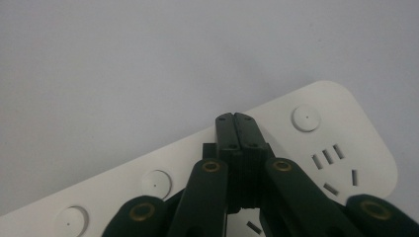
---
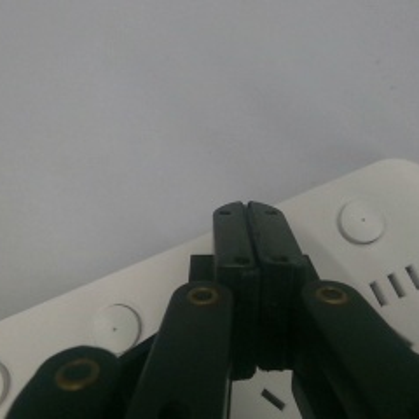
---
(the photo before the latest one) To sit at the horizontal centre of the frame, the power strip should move left.
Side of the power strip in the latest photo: right.
